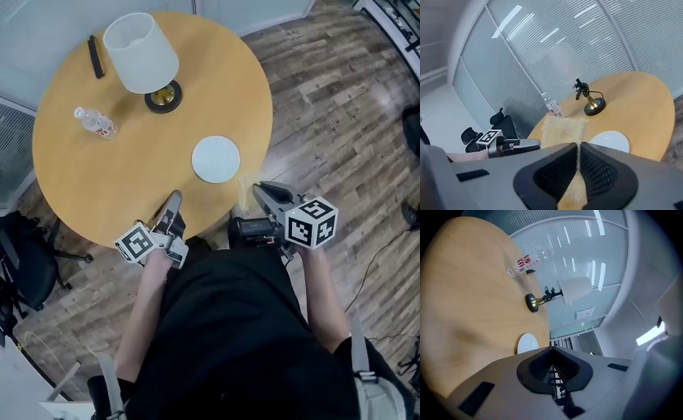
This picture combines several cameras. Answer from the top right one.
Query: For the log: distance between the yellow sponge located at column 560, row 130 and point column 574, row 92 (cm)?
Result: 96.1 cm.
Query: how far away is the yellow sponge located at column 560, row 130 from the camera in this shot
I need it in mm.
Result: 129 mm.
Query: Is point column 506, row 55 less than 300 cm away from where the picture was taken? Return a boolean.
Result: True
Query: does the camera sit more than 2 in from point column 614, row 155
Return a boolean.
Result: True
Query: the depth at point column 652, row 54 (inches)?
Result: 23.0 in.
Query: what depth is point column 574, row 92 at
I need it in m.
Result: 1.047 m.
